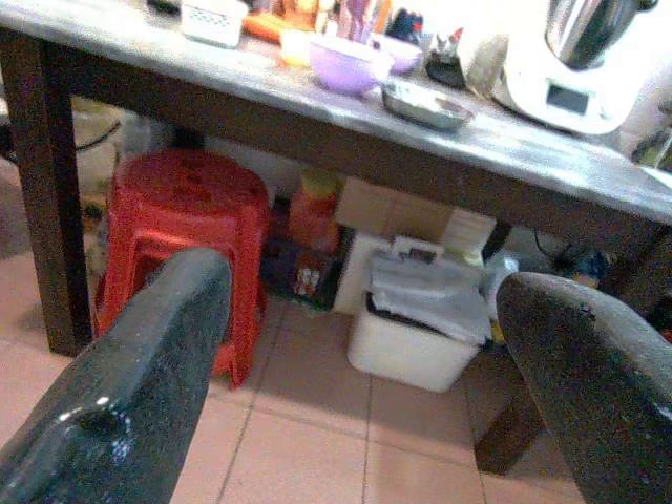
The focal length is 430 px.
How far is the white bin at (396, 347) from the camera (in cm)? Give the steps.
Real size: about 30.4 cm
Edges: (353, 329), (459, 375)
Apparent size = sqrt((459 - 353)^2 + (375 - 329)^2) = 116 px
Depth = focal length * real size / apparent size = 430 * 30.4 / 116 = 112.7 cm
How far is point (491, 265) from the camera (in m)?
1.209
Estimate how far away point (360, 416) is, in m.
1.038
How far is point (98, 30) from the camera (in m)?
0.601
